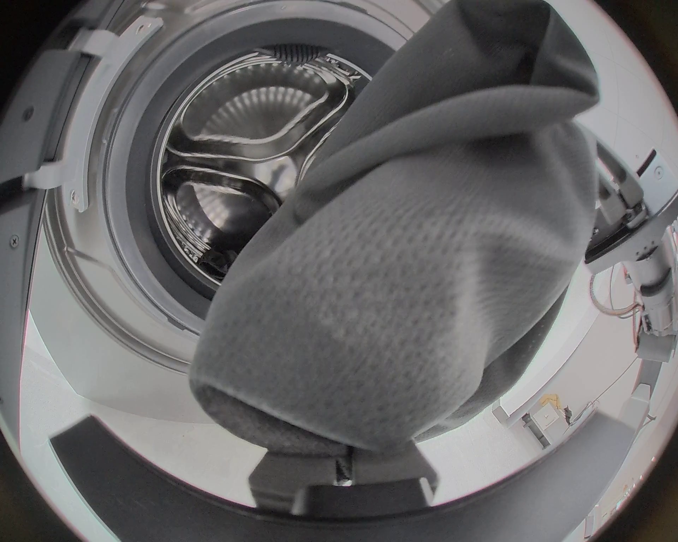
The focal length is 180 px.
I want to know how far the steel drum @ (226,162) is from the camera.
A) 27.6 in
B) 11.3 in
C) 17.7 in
B
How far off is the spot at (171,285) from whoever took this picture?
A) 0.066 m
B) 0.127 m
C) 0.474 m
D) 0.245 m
B
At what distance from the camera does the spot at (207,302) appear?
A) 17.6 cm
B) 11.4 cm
A
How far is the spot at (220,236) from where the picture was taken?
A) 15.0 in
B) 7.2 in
A
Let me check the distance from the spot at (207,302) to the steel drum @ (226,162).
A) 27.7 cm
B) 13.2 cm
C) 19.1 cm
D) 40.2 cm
A
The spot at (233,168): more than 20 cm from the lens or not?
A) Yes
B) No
A
